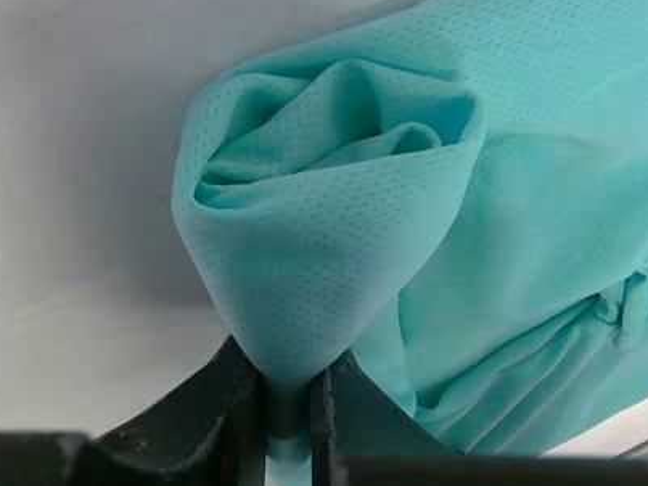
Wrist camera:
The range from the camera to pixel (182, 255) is 5.2 in.
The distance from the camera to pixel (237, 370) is 4.1 in.
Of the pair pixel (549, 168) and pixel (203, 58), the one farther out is pixel (549, 168).
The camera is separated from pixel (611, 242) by 6.9 in.
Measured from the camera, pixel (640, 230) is 7.0 in away.
